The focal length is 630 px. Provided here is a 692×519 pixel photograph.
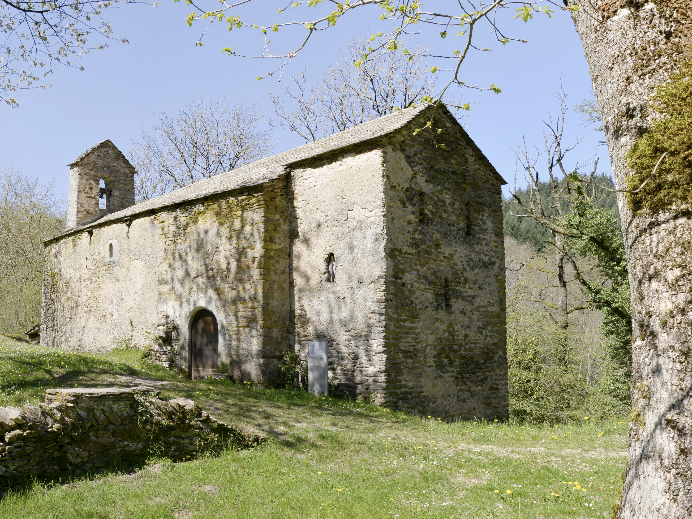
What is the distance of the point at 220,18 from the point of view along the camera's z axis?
3781mm

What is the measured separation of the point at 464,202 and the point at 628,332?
21.3 feet

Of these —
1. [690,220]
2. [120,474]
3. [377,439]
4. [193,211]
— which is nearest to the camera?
[690,220]

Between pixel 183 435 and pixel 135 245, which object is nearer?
pixel 183 435

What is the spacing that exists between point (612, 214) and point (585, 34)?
15.9m

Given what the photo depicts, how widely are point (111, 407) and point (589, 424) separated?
10.4 metres

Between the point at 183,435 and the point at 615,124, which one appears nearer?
the point at 615,124

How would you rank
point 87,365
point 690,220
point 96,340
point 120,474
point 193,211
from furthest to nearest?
point 96,340 > point 193,211 > point 87,365 > point 120,474 > point 690,220

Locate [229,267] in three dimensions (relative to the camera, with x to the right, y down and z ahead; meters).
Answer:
(-2.70, 0.18, 13.83)

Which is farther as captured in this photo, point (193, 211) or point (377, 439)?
point (193, 211)

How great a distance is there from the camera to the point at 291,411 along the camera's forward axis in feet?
34.9

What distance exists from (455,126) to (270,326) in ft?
20.3

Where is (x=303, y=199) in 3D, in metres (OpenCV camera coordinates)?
(-1.05, -1.32, 13.86)

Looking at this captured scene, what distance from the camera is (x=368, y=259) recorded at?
41.8 ft

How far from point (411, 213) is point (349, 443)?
5701 millimetres

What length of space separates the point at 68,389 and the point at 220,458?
6.78ft

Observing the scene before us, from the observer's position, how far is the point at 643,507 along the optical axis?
9.81 feet

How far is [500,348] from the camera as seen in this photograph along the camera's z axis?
1543 cm

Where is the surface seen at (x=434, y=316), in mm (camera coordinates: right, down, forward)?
(1635, 1152, 13786)

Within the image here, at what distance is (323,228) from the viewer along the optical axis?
13.5 m

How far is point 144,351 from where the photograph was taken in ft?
49.9

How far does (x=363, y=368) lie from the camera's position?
1266cm

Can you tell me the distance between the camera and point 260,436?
8634 mm
